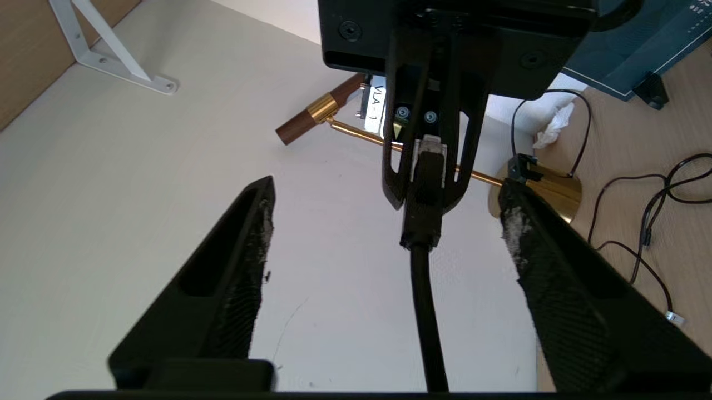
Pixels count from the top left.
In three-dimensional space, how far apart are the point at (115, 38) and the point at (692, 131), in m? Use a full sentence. Taking depth into account, the point at (115, 38) and the point at (692, 131) are 0.849 m apart.
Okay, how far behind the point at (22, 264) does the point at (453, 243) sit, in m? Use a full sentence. How much farther the point at (453, 243) is than the point at (22, 264) from the camera: 0.170 m.
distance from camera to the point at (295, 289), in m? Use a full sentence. From the lens, the point at (295, 289) is about 0.539 m away.
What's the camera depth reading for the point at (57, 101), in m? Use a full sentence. The point at (57, 101) is at a depth of 0.593 m.
